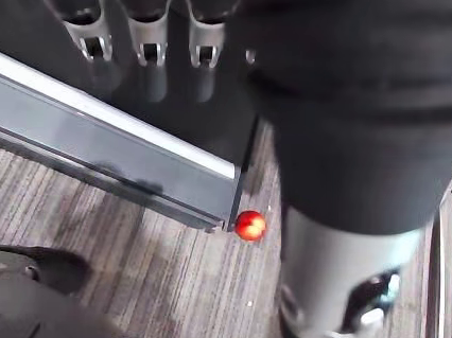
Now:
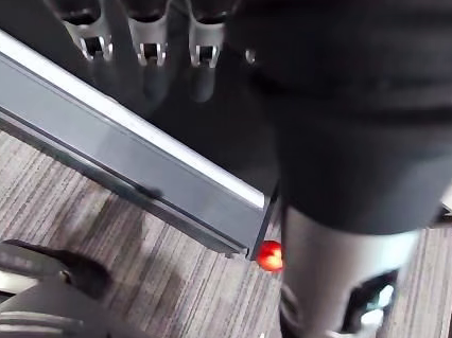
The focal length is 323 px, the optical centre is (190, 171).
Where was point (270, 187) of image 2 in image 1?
[239, 156]
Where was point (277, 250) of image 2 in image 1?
[256, 220]
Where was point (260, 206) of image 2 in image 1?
[231, 177]
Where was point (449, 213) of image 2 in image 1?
hidden
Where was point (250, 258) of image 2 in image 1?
[227, 229]
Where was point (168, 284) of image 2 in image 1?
[150, 266]
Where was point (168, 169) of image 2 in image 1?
[132, 149]
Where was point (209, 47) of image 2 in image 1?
on the gripper
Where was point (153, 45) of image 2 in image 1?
on the gripper
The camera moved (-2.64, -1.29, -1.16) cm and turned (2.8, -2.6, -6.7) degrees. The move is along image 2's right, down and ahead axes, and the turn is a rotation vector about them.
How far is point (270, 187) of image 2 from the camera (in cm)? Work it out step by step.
Same point in image 1: (239, 156)
Lens distortion: small
With the camera's turn undone = (239, 156) rotated by (-2.8, 2.6, 6.7) degrees = (255, 178)
Shift in x = 255 - 270 = -15 px
Pixels from centre = 255 - 190 = 65 px
Depth = (focal length · move right - pixels from centre · move ahead) / shift = (323 · (-2.64) - 65 · (-1.16)) / (-15) = (-852.72 - (-75.4)) / (-15) = -777.32 / (-15) = 51.8 cm
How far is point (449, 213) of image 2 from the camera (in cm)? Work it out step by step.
Same point in image 1: hidden, so can't triangulate
Depth by eye ≈ 75.0 cm
